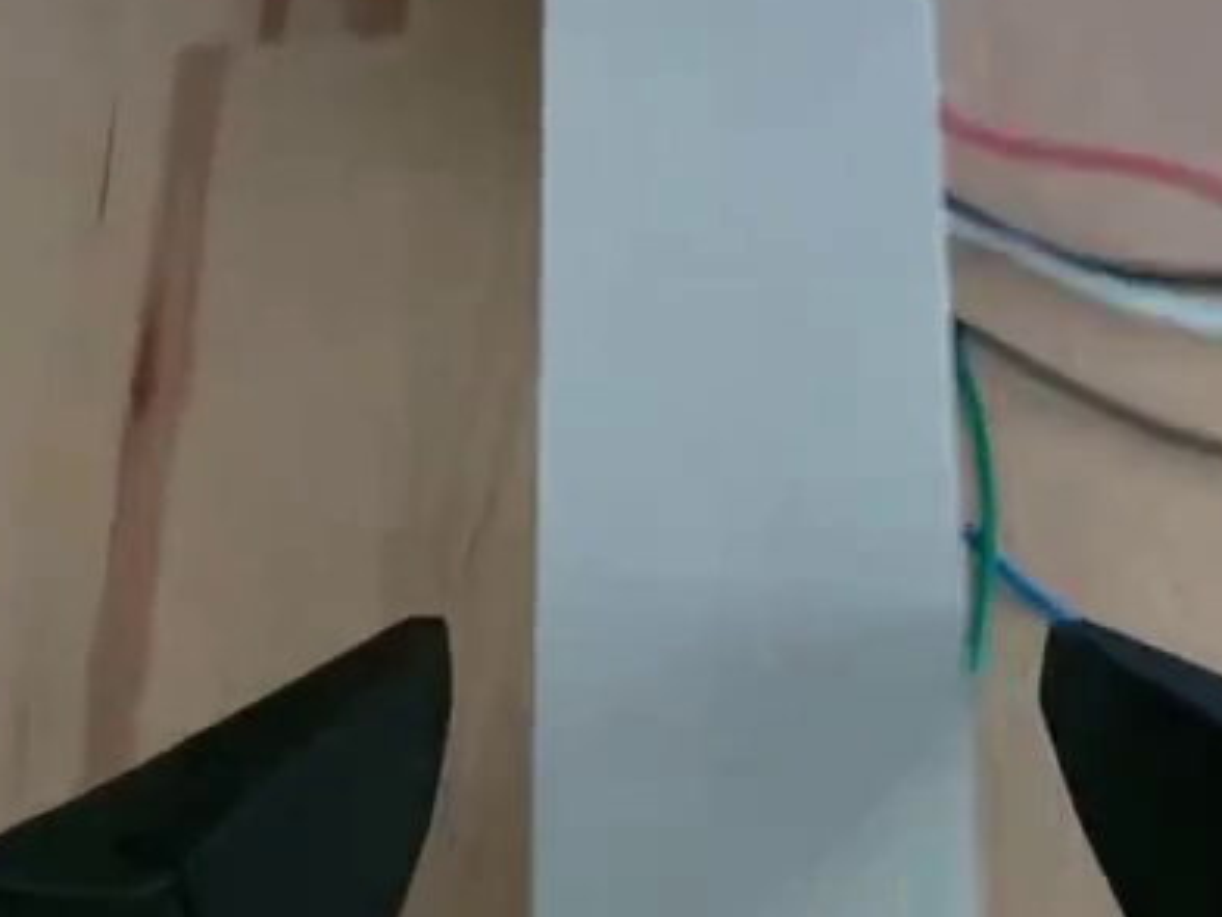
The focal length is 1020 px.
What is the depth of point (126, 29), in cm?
19.0
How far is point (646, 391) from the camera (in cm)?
11.8
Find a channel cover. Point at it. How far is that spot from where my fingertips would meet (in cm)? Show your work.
Where the fingertips would meet: pixel (756, 667), depth ≈ 10.9 cm
Channel cover: pixel (734, 397), depth ≈ 11.7 cm
Ahead = object depth - fingertip depth = 11.7 - 10.9 = 0.8 cm
Right of the fingertips ≈ -0.2 cm
Down from the fingertips ≈ -3.0 cm
Straight-line distance = √(ahead² + right² + down²) = √(0.8² + (-0.2)² + (-3.0)²) = 3.1 cm
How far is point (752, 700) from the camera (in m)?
0.109
